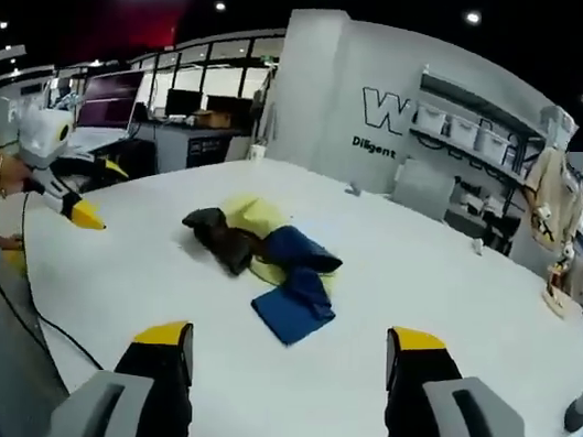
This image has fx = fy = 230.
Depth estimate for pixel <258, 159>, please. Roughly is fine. Approximately 111 cm
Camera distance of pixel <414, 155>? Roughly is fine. Approximately 234 cm
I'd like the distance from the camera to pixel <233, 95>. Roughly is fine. Approximately 361 cm
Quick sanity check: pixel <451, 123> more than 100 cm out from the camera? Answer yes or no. Yes
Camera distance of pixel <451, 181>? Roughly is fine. Approximately 154 cm
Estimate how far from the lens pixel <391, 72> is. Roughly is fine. Approximately 217 cm
